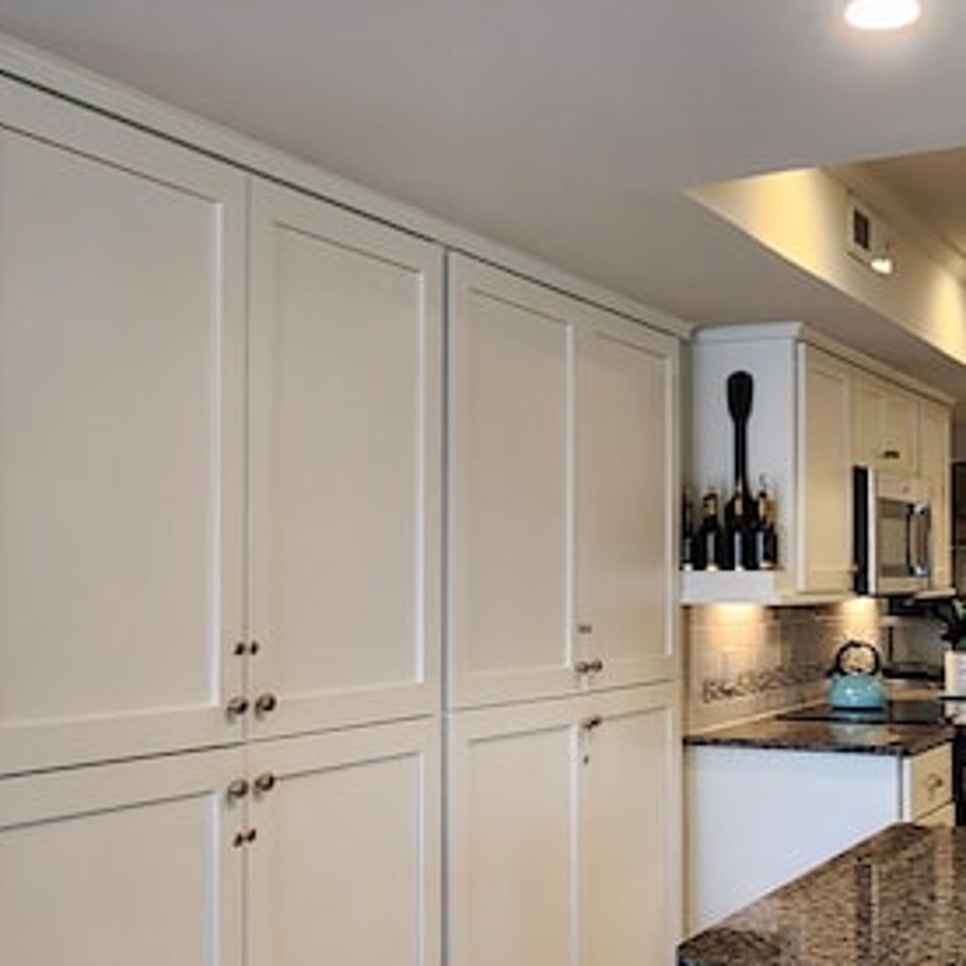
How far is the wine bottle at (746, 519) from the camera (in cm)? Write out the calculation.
Edges: (743, 478), (743, 570)
True size ≈ 26.1 cm
Size in the image = 570 - 478 = 92 px
Focal length ≈ 1390 px
Depth = focal length × true size / size in the image = 1390 × 26.1 / 92 = 394.3 cm
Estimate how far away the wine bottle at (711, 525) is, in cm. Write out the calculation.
Edges: (708, 490), (713, 569)
True size ≈ 22.6 cm
Size in the image = √((713 - 708)² + (569 - 490)²) = 79 px
Depth = focal length × true size / size in the image = 1390 × 22.6 / 79 = 397.6 cm
